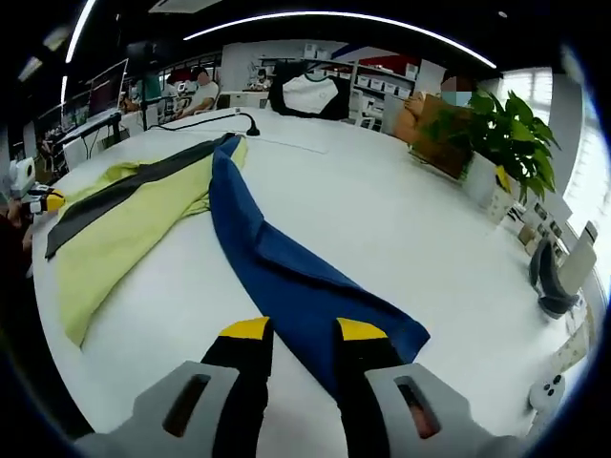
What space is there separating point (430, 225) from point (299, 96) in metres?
1.015

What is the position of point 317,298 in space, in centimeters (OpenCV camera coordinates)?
(1.1, 5.4, 14.9)

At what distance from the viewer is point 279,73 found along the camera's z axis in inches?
36.97

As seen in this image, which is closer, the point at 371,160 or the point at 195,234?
the point at 195,234

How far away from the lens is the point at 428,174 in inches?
18.60

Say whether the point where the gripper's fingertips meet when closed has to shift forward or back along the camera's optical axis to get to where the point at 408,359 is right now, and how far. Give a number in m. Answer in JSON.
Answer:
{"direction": "back", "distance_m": 0.019}

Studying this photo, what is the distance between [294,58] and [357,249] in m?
5.743

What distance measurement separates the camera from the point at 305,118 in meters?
0.822

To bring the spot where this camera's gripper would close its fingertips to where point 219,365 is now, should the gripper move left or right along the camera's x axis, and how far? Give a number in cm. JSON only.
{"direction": "left", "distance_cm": 4.3}

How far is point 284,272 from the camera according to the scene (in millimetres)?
163

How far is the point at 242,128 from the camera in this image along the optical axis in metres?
0.554

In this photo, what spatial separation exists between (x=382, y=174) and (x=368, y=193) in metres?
0.114

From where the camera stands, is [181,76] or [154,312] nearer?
[154,312]

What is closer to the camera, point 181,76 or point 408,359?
point 408,359

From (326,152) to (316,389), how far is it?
1.476 feet

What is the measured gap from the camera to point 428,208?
307 mm

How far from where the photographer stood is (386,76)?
3369mm

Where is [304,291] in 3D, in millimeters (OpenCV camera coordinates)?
(1, 49, 153)

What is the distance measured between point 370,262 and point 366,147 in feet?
1.529

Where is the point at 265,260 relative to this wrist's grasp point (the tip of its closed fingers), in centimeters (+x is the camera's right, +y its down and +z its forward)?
(-4.3, -2.9, 3.9)

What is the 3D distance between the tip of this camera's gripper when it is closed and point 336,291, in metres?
0.030

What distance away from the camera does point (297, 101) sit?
3.108 feet

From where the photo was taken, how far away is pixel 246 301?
14.3 centimetres

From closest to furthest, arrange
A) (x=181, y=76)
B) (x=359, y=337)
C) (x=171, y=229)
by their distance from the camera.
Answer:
(x=359, y=337) < (x=171, y=229) < (x=181, y=76)

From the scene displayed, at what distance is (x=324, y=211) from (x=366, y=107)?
2.840m

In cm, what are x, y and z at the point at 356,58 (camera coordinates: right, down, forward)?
(127.3, -406.1, 341.0)

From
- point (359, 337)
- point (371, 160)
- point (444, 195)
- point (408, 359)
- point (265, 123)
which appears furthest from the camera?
point (265, 123)
